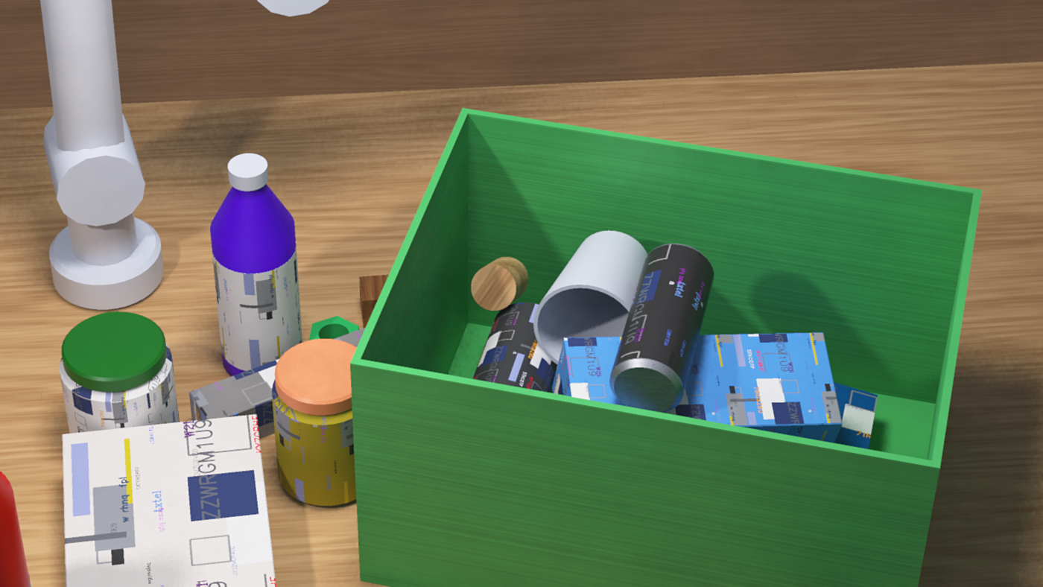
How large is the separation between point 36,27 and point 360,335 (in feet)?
5.528

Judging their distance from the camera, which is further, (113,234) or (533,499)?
(113,234)

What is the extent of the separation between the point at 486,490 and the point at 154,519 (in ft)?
0.832

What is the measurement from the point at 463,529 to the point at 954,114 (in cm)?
75.6

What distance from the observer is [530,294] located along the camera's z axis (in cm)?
190.4

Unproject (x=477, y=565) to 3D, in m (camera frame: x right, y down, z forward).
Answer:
(-0.032, 0.197, 1.685)

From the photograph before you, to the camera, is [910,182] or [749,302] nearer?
[910,182]

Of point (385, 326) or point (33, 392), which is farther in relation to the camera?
point (33, 392)

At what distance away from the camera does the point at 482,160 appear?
1.825 meters

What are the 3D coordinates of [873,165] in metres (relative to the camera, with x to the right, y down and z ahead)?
(0.319, -0.116, 2.114)

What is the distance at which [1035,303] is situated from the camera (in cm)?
197.4

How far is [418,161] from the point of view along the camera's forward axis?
2.109m

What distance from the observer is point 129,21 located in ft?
11.212

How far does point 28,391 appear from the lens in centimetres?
187.6

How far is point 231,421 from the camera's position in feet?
5.832

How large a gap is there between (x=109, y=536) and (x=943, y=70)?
96.7cm

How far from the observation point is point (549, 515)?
163.3 centimetres
